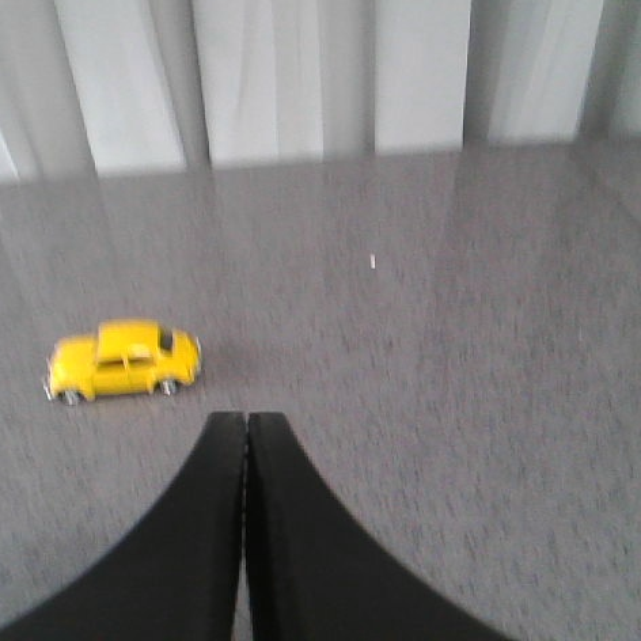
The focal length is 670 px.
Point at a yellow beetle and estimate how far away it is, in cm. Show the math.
Pixel: (133, 355)
Endpoints: (48, 367), (200, 351)
Apparent span = sqrt((200 - 48)^2 + (367 - 351)^2) = 153 px
Actual span ≈ 10.8 cm
Distance = focal length * actual span / apparent span = 670 * 10.8 / 153 = 47.3 cm
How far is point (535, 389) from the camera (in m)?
0.454
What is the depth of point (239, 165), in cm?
74.3
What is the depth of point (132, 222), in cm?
66.2
